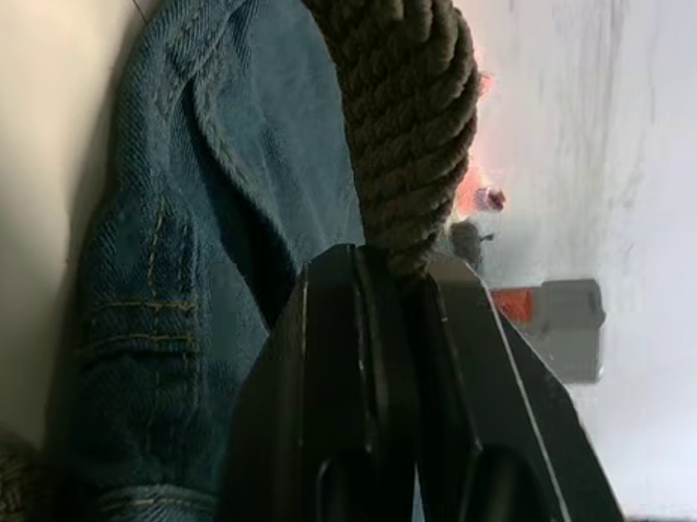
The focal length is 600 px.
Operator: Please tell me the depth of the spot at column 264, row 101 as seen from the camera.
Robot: roughly 17.9 cm
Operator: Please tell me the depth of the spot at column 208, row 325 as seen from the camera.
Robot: roughly 11.7 cm
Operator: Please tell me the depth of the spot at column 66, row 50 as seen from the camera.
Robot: roughly 10.3 cm
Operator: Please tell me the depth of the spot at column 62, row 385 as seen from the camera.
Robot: roughly 10.1 cm
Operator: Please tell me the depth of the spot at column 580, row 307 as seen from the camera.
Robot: roughly 72.3 cm
